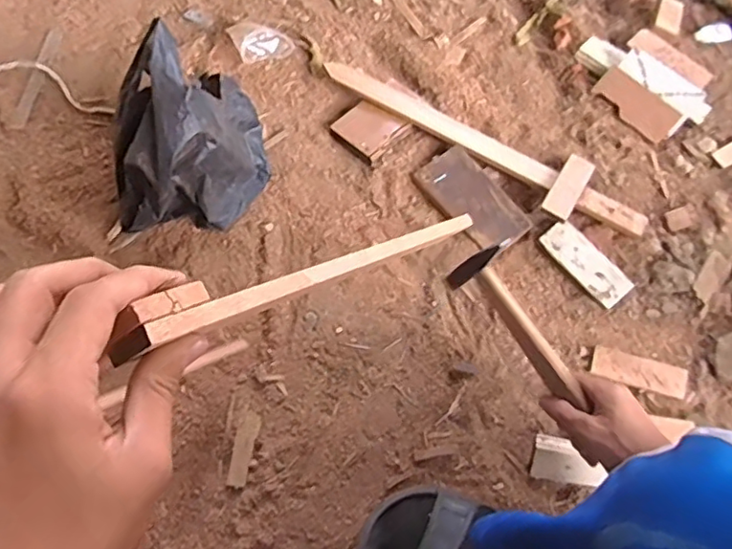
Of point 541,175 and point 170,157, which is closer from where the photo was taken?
point 170,157

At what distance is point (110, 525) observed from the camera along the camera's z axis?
208mm

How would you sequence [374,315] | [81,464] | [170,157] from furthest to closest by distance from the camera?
[374,315] > [170,157] > [81,464]

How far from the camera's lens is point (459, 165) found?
2.616ft

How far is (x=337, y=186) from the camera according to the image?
0.80 meters

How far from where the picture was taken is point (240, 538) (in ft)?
2.08

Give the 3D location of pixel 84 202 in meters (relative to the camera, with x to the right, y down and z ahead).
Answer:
(-0.372, -0.095, 0.772)

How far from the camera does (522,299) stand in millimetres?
757

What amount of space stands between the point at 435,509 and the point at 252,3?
2.670 feet

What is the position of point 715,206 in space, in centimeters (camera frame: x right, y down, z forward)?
(49.3, -9.7, 82.6)

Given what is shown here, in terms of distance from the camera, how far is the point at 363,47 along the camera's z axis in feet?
2.99

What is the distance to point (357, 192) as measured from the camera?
2.602 ft

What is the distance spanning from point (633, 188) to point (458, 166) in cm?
25.4

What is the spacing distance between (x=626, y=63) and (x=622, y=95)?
0.154 feet

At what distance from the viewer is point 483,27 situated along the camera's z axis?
0.95 metres

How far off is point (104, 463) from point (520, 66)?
88.9 centimetres

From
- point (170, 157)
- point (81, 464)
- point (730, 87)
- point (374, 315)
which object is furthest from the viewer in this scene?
point (730, 87)

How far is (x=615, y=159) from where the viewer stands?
847 mm

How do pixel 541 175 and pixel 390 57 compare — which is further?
pixel 390 57

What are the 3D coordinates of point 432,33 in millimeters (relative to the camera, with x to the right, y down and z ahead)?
(106, -387, 941)

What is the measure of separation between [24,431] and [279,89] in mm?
752

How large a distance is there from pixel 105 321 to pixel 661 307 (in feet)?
2.39
